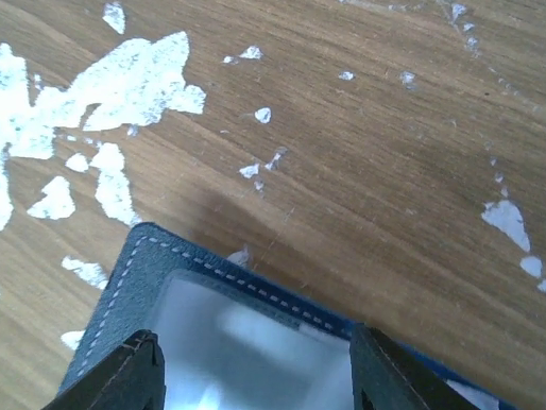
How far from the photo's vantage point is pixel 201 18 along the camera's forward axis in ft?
0.398

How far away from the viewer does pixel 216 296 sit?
3.94 inches

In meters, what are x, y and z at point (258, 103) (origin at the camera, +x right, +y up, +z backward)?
(-0.004, 0.028, -0.117)

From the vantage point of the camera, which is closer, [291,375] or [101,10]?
[291,375]

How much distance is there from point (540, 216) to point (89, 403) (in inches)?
4.07

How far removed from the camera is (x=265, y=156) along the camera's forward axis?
117 mm

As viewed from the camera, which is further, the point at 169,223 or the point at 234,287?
the point at 169,223

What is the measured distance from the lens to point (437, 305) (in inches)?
4.18

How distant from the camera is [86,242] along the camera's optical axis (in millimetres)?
131

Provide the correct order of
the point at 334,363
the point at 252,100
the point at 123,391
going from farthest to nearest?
the point at 252,100 > the point at 334,363 > the point at 123,391

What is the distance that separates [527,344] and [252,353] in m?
0.066

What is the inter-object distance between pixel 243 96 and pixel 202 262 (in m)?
0.049

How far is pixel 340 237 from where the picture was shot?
11.2 cm

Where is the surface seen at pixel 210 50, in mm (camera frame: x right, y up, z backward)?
(-18, 45, -121)

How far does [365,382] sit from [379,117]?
65 mm

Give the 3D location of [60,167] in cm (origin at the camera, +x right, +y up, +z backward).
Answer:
(-7.0, 1.2, -13.3)

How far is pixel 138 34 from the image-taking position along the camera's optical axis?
0.126 m

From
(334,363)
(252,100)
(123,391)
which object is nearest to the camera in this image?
(123,391)

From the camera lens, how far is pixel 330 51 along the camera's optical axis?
0.112 m

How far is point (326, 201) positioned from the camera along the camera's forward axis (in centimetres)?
11.3

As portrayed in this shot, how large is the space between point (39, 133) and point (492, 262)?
141 mm

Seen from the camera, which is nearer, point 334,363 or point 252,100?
point 334,363

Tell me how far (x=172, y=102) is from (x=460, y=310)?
0.320ft
